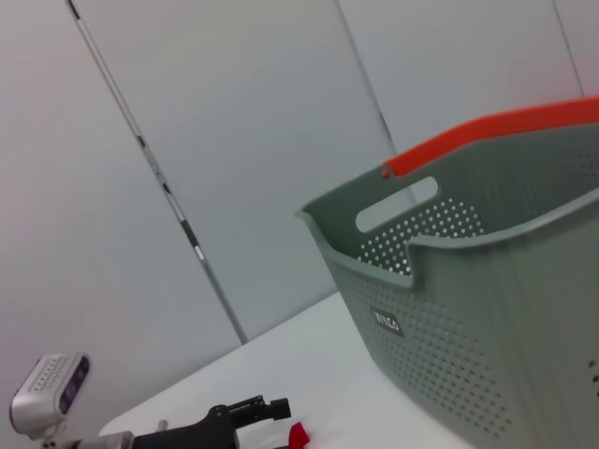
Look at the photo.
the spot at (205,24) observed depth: 33 inches
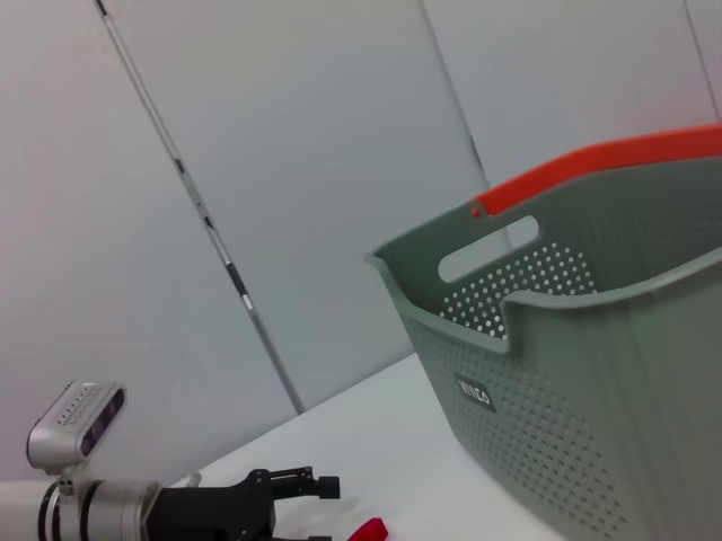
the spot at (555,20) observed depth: 28 inches
